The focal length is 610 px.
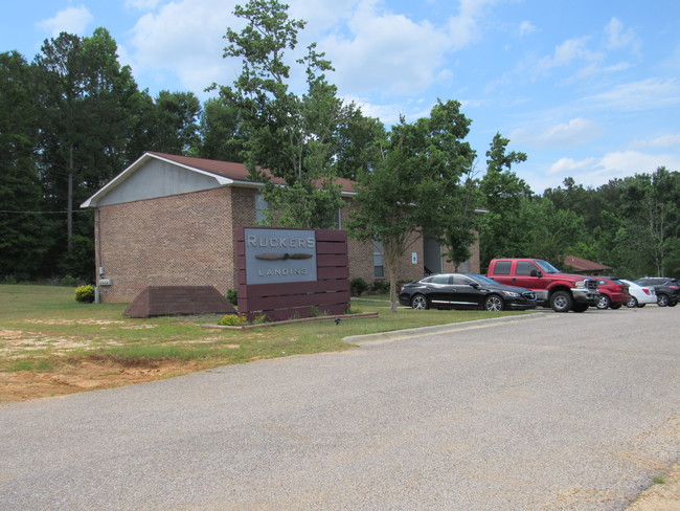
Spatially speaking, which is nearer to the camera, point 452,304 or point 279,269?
point 279,269

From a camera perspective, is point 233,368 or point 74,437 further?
point 233,368

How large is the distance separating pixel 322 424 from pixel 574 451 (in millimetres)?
2312

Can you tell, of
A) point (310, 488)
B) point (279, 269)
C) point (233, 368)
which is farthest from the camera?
point (279, 269)

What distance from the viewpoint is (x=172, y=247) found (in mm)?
28844

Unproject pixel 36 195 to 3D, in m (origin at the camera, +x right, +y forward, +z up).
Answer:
(-26.94, 54.28, 5.33)

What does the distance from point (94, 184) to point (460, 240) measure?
4023 cm

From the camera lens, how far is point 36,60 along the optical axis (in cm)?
5628

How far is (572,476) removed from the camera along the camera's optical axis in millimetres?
4492

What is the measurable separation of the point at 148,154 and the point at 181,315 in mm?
12483

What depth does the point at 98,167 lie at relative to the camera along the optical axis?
187 ft

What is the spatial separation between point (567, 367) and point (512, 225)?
152 feet

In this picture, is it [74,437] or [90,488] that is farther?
[74,437]

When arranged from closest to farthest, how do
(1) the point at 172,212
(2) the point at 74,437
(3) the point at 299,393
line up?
(2) the point at 74,437
(3) the point at 299,393
(1) the point at 172,212

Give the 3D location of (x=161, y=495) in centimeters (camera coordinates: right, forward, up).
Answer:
(-122, 418, -164)

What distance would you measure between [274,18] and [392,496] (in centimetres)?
2416

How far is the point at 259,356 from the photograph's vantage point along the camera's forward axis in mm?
10781

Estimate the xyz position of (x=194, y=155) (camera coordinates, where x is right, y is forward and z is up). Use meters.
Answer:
(-15.01, 63.00, 10.28)

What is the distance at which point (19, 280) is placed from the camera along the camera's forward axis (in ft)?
172

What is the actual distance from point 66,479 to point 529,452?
3.64 metres

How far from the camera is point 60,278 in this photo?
2180 inches

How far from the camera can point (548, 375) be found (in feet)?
27.9

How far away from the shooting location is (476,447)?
205 inches
